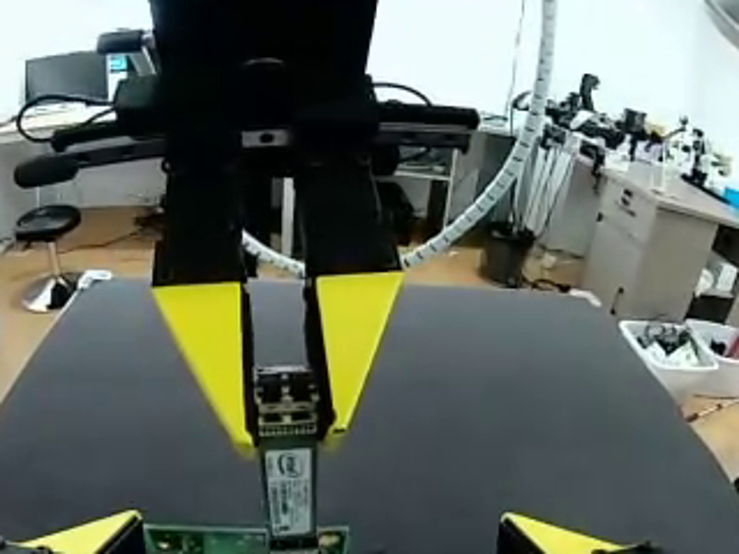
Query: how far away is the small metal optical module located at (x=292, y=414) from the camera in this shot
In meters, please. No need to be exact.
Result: 0.1
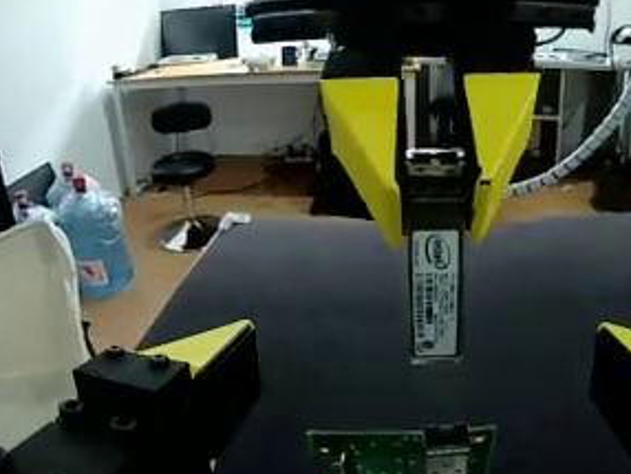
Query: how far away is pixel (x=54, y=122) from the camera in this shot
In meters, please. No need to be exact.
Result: 2.1
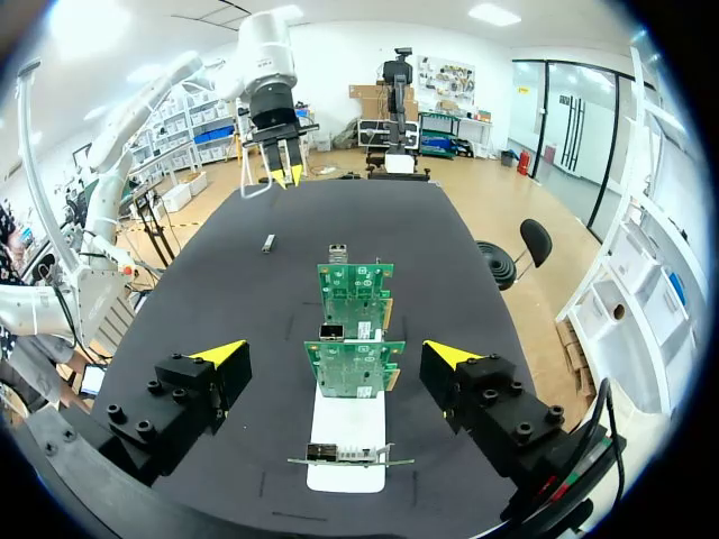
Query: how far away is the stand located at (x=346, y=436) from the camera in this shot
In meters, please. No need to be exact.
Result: 0.2
